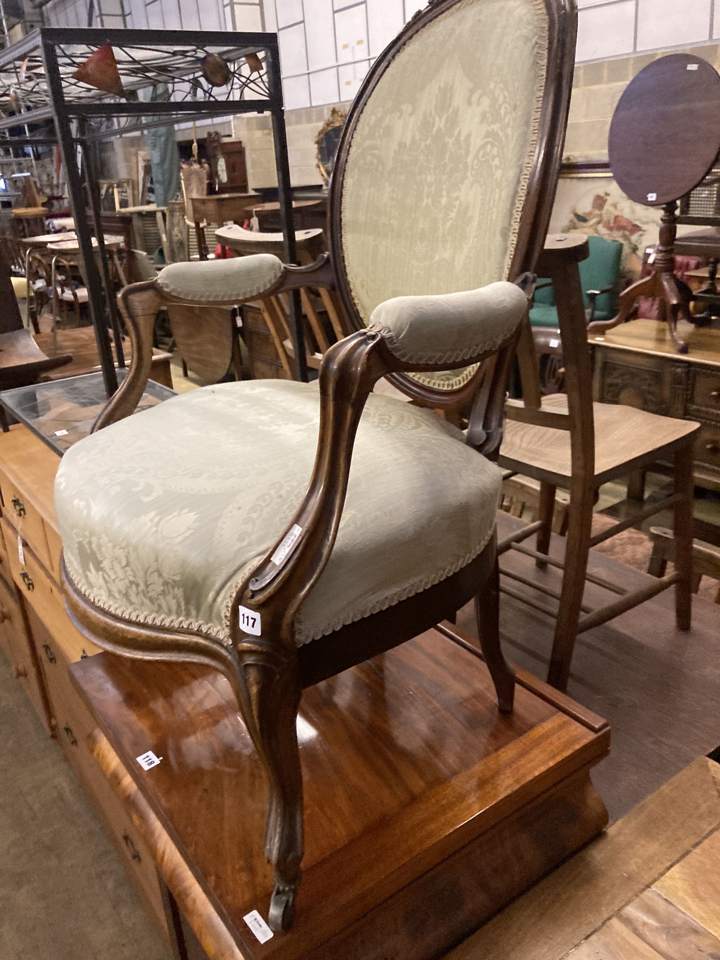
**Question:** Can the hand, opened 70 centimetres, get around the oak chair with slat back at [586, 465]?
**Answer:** yes

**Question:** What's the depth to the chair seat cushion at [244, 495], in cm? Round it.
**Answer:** Close to 127 centimetres.

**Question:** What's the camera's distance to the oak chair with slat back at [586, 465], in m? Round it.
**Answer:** 1.88 metres.

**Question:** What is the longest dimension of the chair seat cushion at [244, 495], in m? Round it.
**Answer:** 0.55 metres.

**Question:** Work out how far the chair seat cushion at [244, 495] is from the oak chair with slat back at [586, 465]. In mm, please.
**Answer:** roughly 824 millimetres

